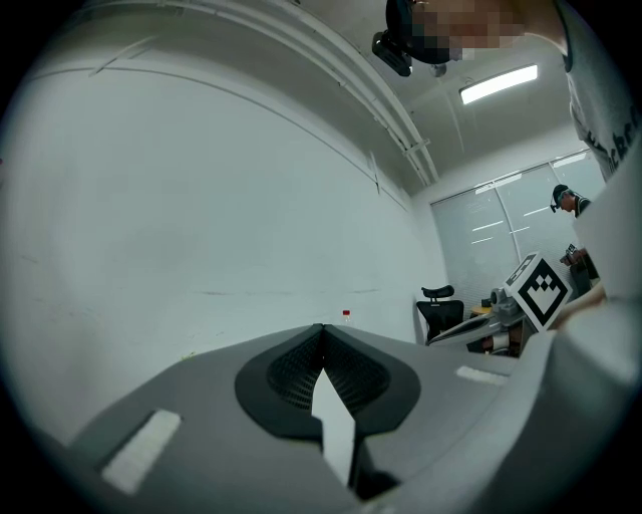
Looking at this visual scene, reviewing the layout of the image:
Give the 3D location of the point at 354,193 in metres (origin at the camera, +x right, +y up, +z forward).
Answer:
(0.244, 0.468, 1.073)

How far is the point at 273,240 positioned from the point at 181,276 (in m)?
0.349

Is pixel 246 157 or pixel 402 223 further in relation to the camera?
pixel 402 223

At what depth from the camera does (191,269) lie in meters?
0.382

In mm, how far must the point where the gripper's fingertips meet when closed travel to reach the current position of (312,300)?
560

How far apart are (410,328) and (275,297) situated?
1.406 m

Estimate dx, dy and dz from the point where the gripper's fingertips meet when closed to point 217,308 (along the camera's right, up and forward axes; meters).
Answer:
(-0.340, -0.115, 0.300)

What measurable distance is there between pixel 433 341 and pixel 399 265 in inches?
51.19

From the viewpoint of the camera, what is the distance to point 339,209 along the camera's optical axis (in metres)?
0.906

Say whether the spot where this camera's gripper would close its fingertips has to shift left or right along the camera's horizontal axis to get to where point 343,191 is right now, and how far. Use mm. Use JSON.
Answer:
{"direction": "right", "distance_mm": 139}

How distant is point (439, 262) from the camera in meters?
1.902

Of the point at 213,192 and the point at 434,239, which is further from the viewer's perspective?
the point at 434,239

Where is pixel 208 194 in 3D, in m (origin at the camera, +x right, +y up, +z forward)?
(-0.408, 0.220, 0.447)

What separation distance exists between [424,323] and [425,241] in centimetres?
122.9

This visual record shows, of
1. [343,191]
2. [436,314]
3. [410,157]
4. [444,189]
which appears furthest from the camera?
[444,189]

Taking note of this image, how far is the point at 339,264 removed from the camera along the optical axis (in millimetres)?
805

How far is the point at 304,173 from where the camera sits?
77.8 centimetres

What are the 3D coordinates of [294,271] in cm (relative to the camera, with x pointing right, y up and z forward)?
(-11.5, -6.7, 62.2)

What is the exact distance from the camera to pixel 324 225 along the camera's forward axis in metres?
0.791

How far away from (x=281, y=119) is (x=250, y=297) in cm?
103.3

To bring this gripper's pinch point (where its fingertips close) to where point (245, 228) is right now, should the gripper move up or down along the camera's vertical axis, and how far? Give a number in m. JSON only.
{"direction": "up", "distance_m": 0.154}

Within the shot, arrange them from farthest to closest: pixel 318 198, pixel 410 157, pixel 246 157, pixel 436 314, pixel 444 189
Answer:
pixel 444 189, pixel 410 157, pixel 436 314, pixel 318 198, pixel 246 157

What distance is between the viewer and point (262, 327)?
1.598ft

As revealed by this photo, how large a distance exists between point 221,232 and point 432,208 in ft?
9.286

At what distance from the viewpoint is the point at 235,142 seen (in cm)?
53.6

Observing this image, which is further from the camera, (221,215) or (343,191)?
(343,191)

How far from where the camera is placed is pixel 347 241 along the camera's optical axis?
892 mm
